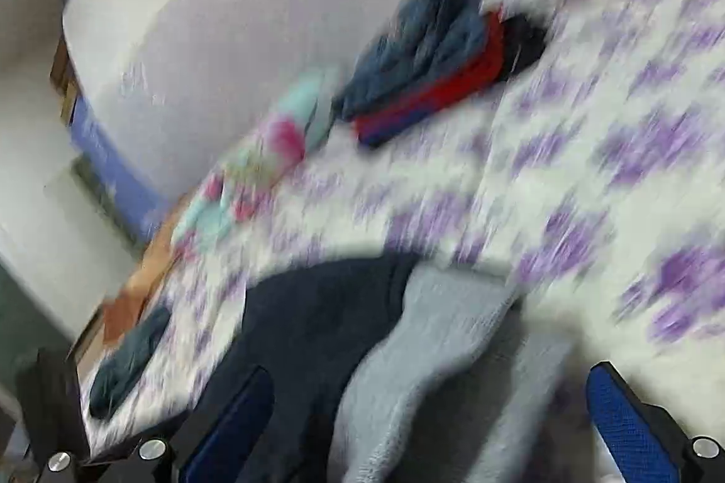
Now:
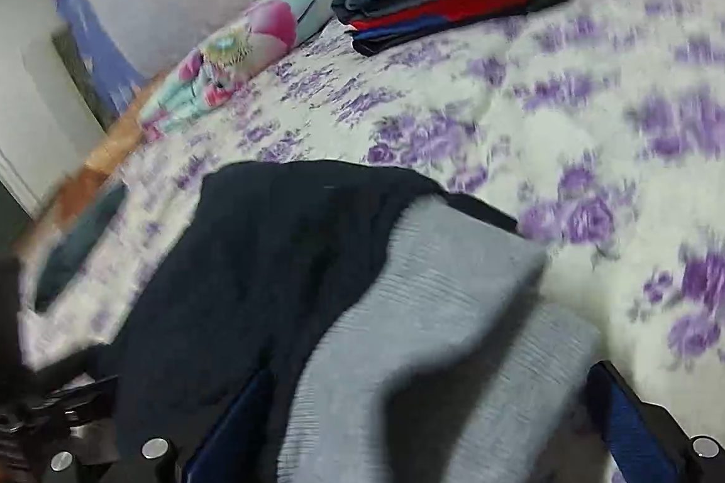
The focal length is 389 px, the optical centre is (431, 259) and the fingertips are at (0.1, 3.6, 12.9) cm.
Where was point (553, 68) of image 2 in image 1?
[531, 127]
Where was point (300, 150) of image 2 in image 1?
[328, 250]
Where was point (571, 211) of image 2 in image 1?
[557, 247]
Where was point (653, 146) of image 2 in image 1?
[621, 172]
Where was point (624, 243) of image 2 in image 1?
[603, 261]
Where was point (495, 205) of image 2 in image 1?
[495, 260]
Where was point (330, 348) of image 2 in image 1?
[353, 395]
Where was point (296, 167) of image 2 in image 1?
[323, 264]
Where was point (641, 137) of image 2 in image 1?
[610, 167]
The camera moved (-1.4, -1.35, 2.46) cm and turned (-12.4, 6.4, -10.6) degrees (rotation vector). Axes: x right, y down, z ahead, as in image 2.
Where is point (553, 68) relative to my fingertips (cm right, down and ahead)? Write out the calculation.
Match in image 1: (531, 127)
Lens distortion: too large to triangulate
Depth ≈ 22.4 cm
Right of the camera ≈ 8.0 cm
Down from the camera ≈ -12.5 cm
From the fingertips = (right, down, depth) − fingertips = (8.0, -12.5, 22.4) − (0.1, 3.6, 12.9) = (7.9, -16.1, 9.5) cm
Between the fingers? no
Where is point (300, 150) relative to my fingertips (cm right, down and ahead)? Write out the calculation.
Match in image 1: (328, 250)
Lens distortion: too large to triangulate
Depth ≈ 27.9 cm
Right of the camera ≈ -10.0 cm
Down from the camera ≈ -8.4 cm
From the fingertips = (right, down, depth) − fingertips = (-10.0, -8.4, 27.9) − (0.1, 3.6, 12.9) = (-10.1, -12.0, 15.0) cm
Between the fingers? no
